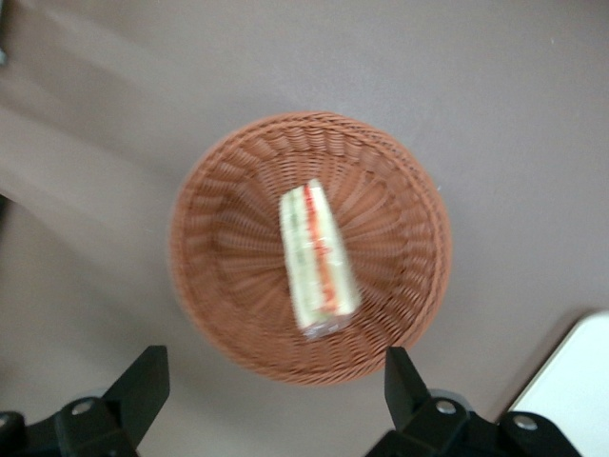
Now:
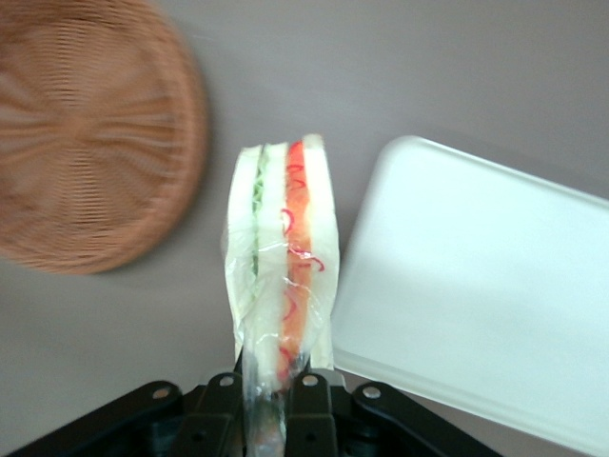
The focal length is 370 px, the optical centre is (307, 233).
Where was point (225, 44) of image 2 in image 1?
[462, 198]
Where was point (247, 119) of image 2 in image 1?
[463, 266]
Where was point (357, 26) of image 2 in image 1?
[586, 207]
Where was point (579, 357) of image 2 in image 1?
out of view
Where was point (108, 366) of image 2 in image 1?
[275, 442]
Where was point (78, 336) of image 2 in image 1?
[254, 413]
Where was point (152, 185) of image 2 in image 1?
[367, 309]
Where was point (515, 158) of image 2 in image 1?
out of view
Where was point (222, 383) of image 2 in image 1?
on the gripper
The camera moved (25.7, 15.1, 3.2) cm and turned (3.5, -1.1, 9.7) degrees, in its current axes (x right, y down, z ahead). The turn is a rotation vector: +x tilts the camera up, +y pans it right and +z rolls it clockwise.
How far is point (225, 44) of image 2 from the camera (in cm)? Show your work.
In image 1: (462, 198)
Lens distortion: small
Without the rotation = (462, 198) rotated by (-3.5, 1.1, -9.7) degrees = (463, 194)
Parallax in x = 463 - 225 = 238 px
Pixels from centre = 463 - 307 = 156 px
Depth = (focal length · move right - pixels from centre · move ahead) / parallax = (370 · 25.7 - 156 · 3.2) / 238 = (9509 - 499.2) / 238 = 9009.8 / 238 = 37.9 cm
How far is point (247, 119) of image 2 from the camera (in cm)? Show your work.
In image 1: (463, 266)
Lens distortion: small
Without the rotation = (463, 266) rotated by (-3.5, 1.1, -9.7) degrees = (478, 261)
Parallax in x = 478 - 247 = 231 px
Pixels from centre = 478 - 307 = 171 px
Depth = (focal length · move right - pixels from centre · move ahead) / parallax = (370 · 25.7 - 171 · 3.2) / 231 = (9509 - 547.2) / 231 = 8961.8 / 231 = 38.8 cm
